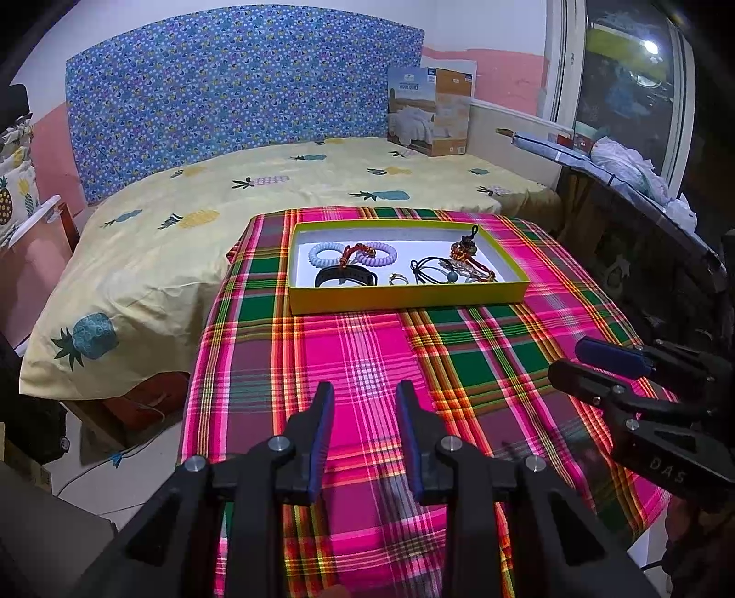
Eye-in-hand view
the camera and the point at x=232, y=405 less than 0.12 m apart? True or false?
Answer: false
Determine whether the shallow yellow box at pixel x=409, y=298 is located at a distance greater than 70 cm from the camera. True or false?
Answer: false
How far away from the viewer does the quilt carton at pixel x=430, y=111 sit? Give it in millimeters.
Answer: approximately 1134 mm
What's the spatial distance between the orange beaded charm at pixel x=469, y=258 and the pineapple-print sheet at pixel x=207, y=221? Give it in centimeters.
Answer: approximately 59.8 cm
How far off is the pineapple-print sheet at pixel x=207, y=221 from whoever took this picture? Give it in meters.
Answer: approximately 0.593 m
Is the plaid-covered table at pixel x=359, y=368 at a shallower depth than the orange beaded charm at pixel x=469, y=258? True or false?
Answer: true
